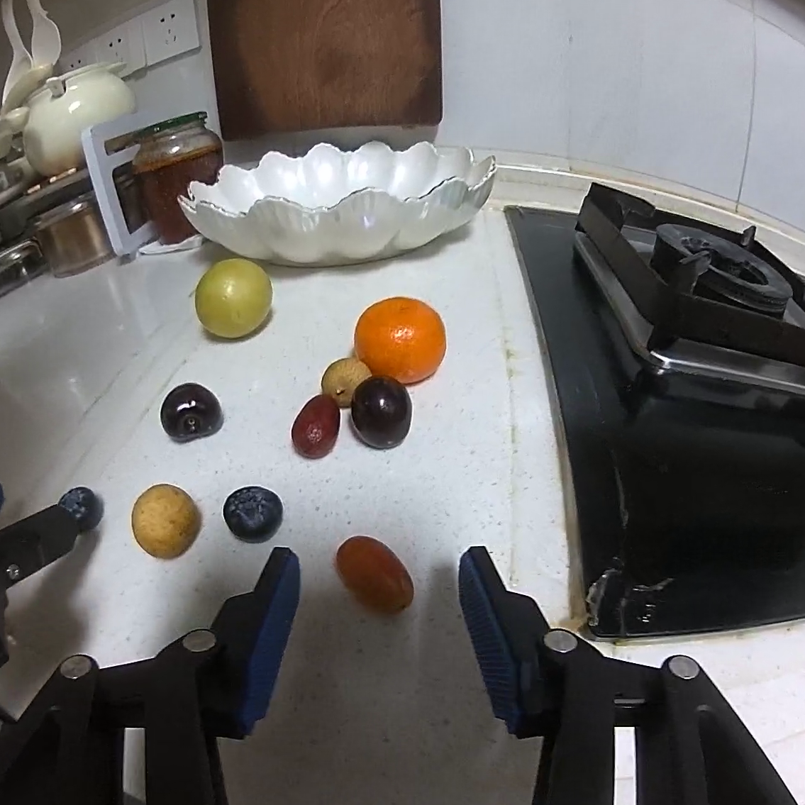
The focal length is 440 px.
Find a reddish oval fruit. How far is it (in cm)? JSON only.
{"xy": [374, 574], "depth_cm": 13.1}
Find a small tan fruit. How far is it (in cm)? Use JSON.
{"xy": [346, 379], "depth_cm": 19.3}
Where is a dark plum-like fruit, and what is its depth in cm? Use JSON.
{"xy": [381, 411], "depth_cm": 17.5}
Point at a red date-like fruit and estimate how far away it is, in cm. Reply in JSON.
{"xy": [314, 425], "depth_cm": 17.8}
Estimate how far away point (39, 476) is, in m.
0.186
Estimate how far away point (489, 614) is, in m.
0.086
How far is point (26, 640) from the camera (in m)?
0.122
